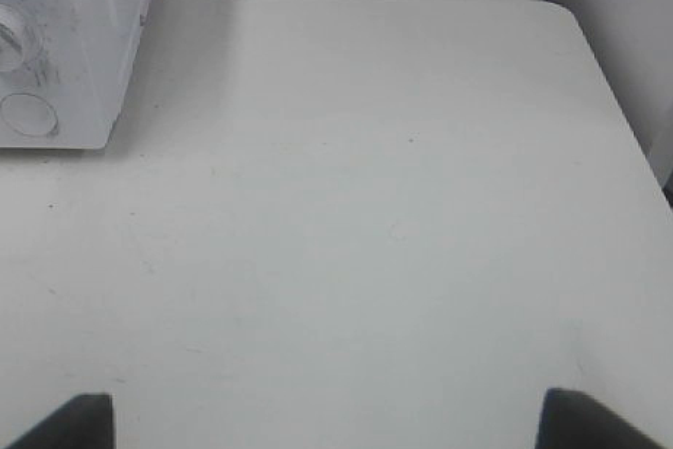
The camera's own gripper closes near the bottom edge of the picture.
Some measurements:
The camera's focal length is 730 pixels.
In the end effector's own frame, reaching the microwave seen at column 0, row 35 takes a move of 18.1cm left, 3.9cm up and 34.6cm forward.
Centering the tool tip on the round button seen at column 26, row 114 calls for a sideways translation of 19.1cm left.
